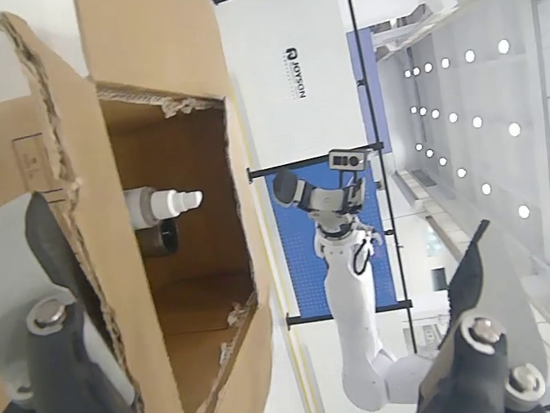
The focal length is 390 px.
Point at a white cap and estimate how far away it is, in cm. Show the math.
Position in the image: (168, 204)
Opposite edges: (151, 207), (202, 197)
Size in pixels = √((202 - 151)² + (207 - 197)²) = 52 px
Real size ≈ 4.7 cm
Distance = focal length · real size / size in pixels = 390 · 4.7 / 52 = 35.2 cm
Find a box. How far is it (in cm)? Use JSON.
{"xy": [186, 375], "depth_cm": 31.3}
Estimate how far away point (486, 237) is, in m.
0.113
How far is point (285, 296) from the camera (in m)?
3.397
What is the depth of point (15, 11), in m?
0.363
